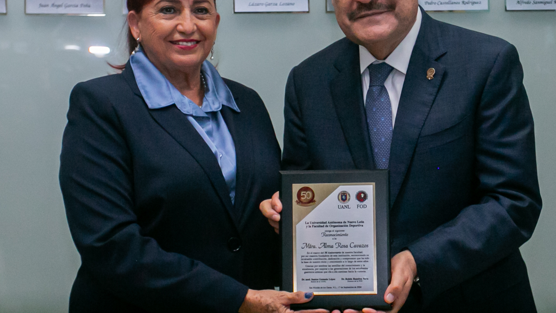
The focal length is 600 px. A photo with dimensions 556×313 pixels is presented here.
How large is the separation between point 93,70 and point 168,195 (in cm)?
122

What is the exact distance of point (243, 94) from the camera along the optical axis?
200cm

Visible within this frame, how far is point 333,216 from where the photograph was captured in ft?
5.15

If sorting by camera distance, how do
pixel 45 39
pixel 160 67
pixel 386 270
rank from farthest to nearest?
pixel 45 39 → pixel 160 67 → pixel 386 270

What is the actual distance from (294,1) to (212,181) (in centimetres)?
125

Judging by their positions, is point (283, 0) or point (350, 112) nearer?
point (350, 112)

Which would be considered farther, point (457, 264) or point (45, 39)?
point (45, 39)

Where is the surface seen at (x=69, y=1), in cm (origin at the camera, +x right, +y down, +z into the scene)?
(-91, -68, 261)

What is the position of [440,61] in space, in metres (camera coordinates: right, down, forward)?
(0.48, -0.28, 1.76)

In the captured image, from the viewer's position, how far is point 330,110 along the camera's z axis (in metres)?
1.87

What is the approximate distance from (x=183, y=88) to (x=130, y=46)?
0.92 feet

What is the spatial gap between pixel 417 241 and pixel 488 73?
0.52 m

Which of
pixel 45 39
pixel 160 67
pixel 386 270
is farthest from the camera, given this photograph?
pixel 45 39

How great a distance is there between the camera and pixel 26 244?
8.91ft

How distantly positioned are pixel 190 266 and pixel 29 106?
144 cm

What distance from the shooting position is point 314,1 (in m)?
2.67

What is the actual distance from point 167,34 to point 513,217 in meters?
1.14

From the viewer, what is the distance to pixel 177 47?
1.81 meters

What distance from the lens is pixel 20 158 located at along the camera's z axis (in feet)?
8.81

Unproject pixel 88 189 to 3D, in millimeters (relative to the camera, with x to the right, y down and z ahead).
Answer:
(-517, 88, 1658)

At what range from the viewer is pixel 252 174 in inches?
70.8

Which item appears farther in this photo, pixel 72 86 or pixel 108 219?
pixel 72 86

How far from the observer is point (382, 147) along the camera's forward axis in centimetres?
177
